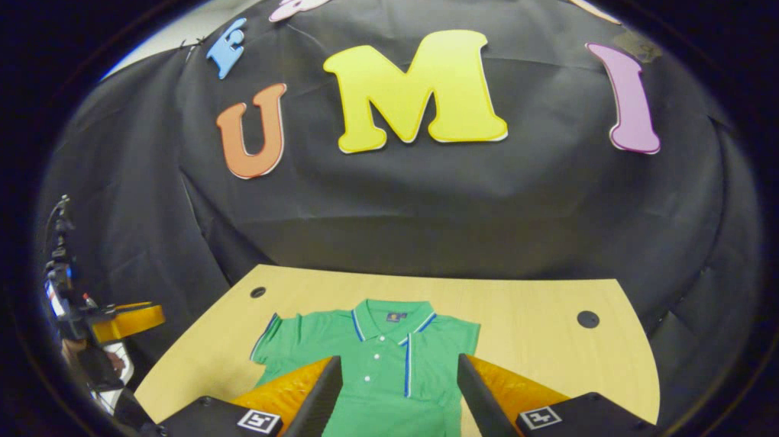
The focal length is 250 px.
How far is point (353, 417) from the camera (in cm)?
28.7
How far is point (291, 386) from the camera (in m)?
0.100
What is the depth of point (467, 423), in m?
0.256
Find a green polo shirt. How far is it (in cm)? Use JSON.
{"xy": [392, 334], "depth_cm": 44.5}
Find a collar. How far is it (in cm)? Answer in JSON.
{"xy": [419, 310], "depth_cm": 49.3}
